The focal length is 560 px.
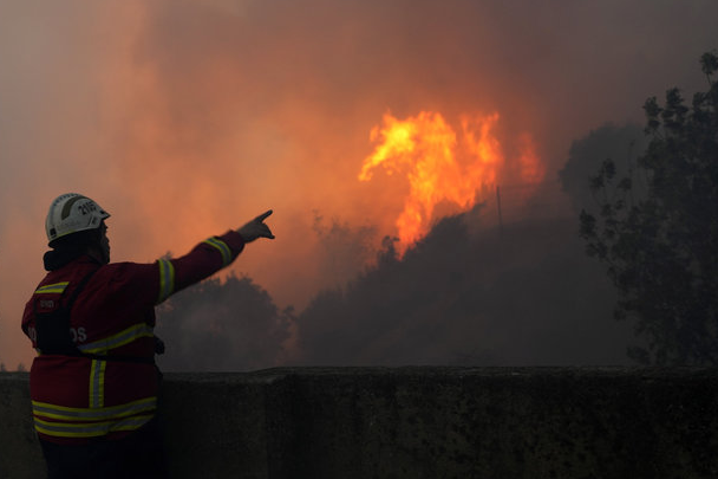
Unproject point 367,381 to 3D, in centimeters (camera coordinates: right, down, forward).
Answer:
(4, 66, 259)

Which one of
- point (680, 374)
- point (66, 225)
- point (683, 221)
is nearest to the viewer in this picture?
point (680, 374)

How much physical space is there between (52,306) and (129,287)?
0.37 meters

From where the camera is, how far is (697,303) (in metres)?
24.1

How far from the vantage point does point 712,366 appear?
2357 millimetres

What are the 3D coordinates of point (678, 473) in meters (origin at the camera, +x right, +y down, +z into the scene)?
(1.18, 0.87, 2.09)

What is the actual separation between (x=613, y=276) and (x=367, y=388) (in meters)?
27.0

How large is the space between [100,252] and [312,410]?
1.27 metres

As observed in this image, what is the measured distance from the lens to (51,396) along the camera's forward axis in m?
2.33

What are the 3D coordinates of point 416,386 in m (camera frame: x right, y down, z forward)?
(0.25, 0.65, 2.50)

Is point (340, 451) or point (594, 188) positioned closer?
point (340, 451)

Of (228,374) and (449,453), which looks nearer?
(449,453)

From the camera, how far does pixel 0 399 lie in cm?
326

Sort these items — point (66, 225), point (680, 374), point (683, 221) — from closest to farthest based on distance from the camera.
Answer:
point (680, 374)
point (66, 225)
point (683, 221)

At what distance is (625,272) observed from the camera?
83.4ft

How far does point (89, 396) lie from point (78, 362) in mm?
146

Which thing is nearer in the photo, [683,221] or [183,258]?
[183,258]

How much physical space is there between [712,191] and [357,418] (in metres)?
25.9

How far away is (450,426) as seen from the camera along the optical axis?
2426mm

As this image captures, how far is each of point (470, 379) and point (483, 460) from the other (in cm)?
34

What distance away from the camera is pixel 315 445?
268 cm

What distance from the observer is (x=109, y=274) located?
7.44ft

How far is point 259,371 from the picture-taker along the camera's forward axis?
294 cm
